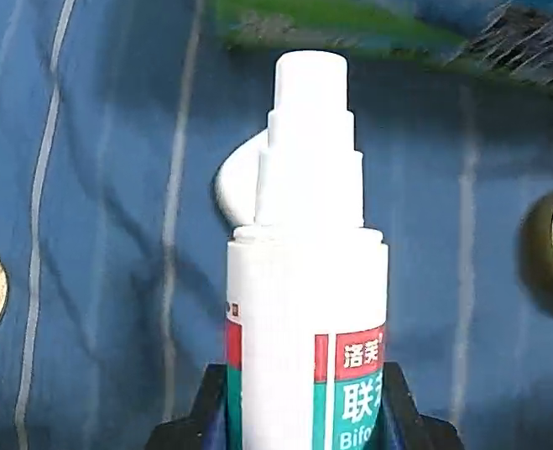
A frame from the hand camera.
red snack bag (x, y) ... No red snack bag visible
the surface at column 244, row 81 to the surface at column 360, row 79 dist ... 0.057 meters
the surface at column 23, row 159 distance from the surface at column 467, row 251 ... 0.222 meters
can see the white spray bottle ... YES
